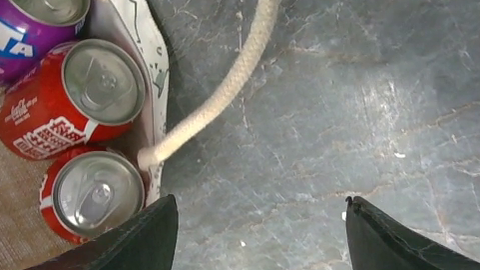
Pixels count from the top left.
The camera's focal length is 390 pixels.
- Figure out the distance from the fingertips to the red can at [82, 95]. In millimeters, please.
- I estimate 141 mm.
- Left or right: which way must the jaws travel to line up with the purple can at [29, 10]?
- The purple can at [29, 10]? left.
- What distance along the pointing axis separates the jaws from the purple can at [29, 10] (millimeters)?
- The purple can at [29, 10] is 123 mm ahead.
